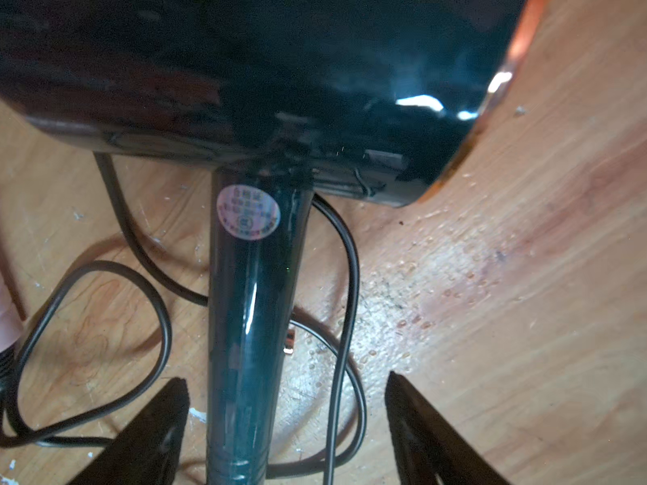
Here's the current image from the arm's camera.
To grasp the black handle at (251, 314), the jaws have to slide left.
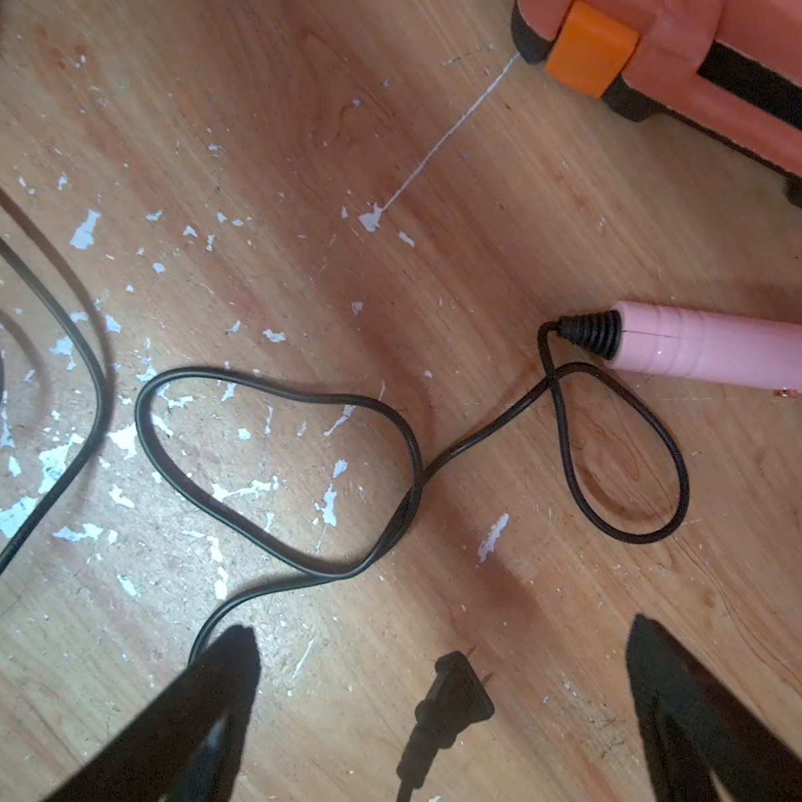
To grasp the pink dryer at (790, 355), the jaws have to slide right.
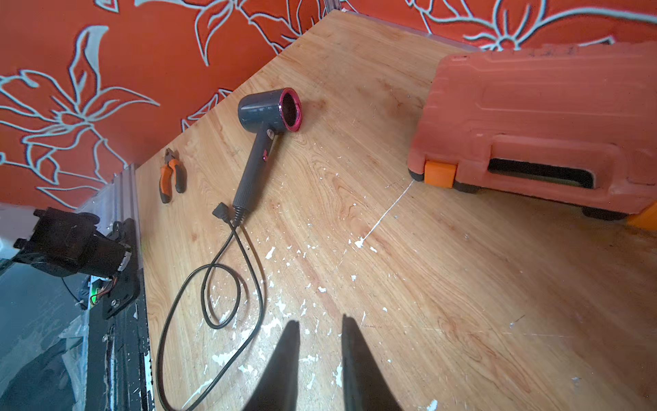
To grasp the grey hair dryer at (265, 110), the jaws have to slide left.
